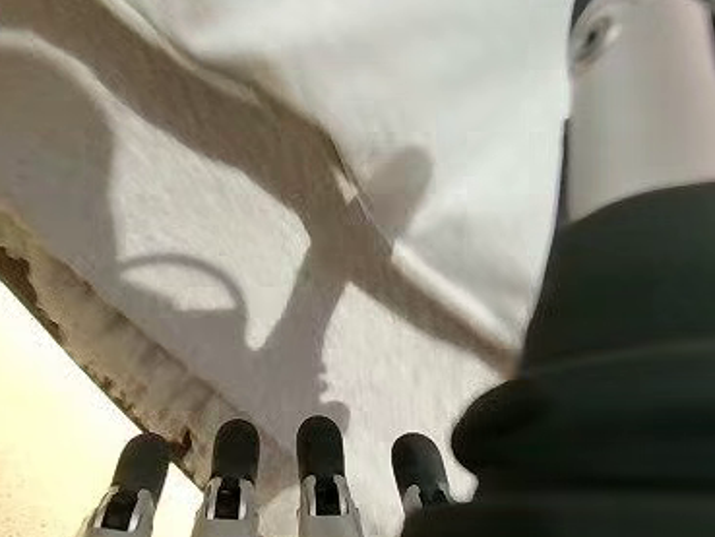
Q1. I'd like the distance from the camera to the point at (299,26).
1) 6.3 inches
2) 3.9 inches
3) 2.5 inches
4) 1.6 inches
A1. 1) 6.3 inches

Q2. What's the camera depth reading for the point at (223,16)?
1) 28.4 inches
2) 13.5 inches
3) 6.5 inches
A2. 3) 6.5 inches

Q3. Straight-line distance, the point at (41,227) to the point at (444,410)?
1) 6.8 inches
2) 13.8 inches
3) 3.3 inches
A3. 1) 6.8 inches

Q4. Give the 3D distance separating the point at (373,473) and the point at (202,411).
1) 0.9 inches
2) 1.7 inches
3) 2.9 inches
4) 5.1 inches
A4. 3) 2.9 inches

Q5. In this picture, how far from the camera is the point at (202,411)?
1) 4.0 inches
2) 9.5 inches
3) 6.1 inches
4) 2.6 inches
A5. 2) 9.5 inches

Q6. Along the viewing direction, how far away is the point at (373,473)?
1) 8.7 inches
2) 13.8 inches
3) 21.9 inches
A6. 1) 8.7 inches

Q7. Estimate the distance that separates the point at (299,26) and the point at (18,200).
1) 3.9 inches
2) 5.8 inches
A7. 2) 5.8 inches

